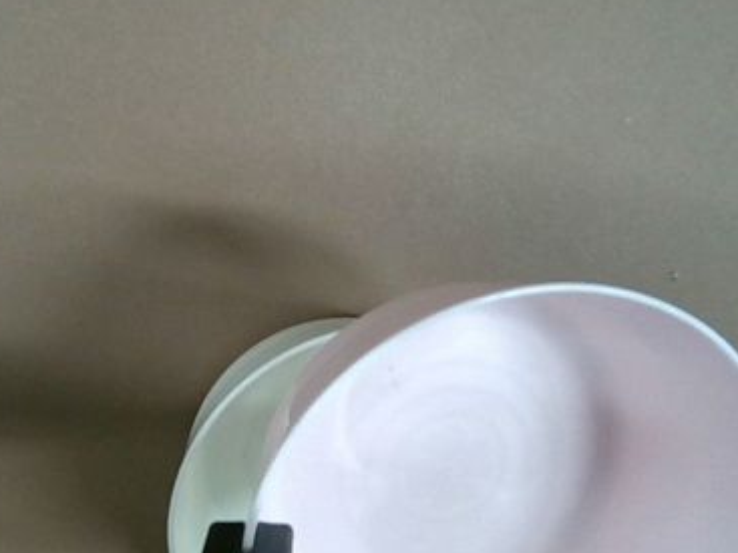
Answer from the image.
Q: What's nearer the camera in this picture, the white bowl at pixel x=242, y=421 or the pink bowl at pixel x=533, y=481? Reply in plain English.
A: Out of the white bowl at pixel x=242, y=421 and the pink bowl at pixel x=533, y=481, closest to the camera is the pink bowl.
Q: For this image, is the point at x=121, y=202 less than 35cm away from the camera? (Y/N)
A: Y
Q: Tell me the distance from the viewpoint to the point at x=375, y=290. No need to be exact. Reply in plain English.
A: The distance between the lens and the point at x=375, y=290 is 26cm.
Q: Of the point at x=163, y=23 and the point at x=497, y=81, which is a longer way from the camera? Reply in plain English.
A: Of the point at x=163, y=23 and the point at x=497, y=81, the one farther from the camera is the point at x=497, y=81.
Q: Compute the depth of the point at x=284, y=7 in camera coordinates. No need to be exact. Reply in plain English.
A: Along the camera's viewing axis, the point at x=284, y=7 is 23cm out.
